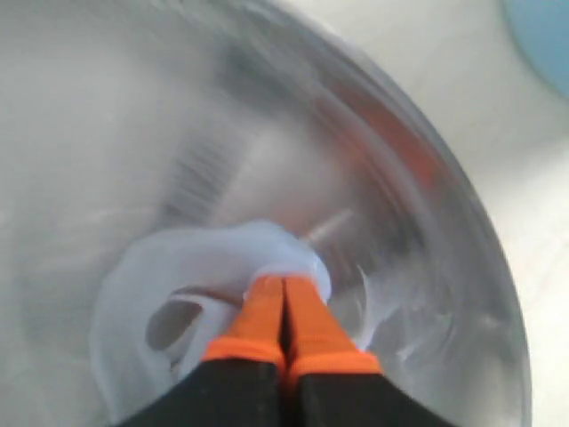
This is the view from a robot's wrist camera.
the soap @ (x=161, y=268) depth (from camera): 4.6 inches
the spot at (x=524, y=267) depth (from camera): 5.4 inches
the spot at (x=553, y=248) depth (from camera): 5.5 inches
